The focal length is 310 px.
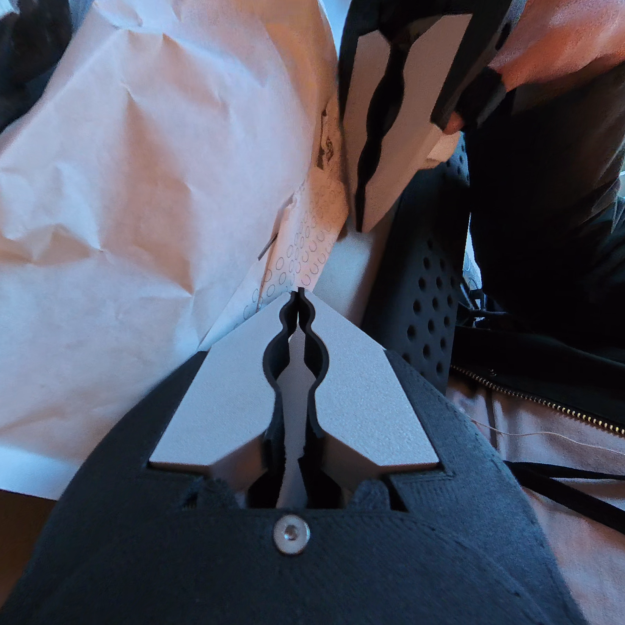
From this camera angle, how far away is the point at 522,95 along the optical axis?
221mm

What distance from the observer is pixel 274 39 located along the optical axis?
0.478 ft

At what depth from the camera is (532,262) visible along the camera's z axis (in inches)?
13.25

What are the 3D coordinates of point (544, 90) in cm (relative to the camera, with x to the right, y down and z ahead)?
(15.1, -14.5, 21.3)

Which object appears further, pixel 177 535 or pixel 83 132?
pixel 83 132

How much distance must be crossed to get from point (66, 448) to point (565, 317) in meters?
0.429

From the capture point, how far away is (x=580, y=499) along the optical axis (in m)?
0.231

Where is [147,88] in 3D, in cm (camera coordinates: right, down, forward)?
(-5.5, -7.3, 10.0)

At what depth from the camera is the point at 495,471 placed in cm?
6.4

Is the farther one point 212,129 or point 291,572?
point 212,129

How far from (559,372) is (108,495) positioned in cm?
37.1

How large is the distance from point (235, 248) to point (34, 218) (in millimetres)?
61

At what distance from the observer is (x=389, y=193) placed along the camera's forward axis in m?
0.176

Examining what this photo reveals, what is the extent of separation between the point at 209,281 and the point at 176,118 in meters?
0.058

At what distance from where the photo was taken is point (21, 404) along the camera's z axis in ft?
0.240

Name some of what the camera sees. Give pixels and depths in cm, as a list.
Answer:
- bare forearm [574,24]: 16.2 cm
- brass zipper [558,407]: 28.7 cm

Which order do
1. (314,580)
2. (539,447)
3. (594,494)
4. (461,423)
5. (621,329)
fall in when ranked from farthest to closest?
(621,329), (539,447), (594,494), (461,423), (314,580)

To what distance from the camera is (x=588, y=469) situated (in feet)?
0.826
